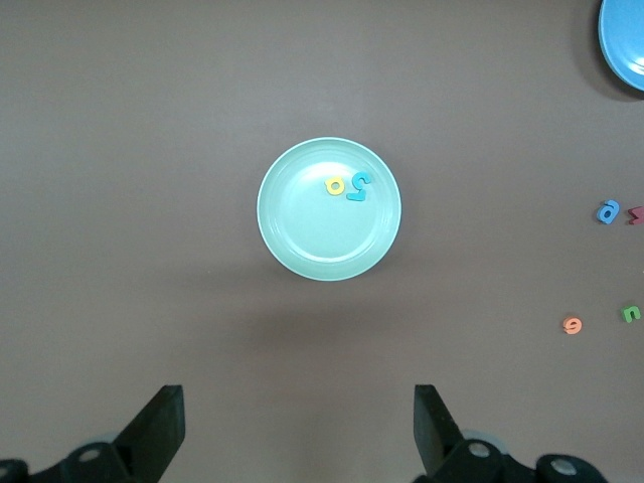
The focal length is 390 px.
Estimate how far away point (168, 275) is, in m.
0.566
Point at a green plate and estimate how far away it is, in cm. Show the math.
Location: (329, 196)
Edge pixels: (258, 209), (400, 209)
Apparent span = 400 - 258 = 142 px
Actual span ~ 19.8 cm
Depth = focal length * actual span / apparent span = 390 * 19.8 / 142 = 54.4 cm
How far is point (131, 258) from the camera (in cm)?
55.9
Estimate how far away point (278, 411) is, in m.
0.609
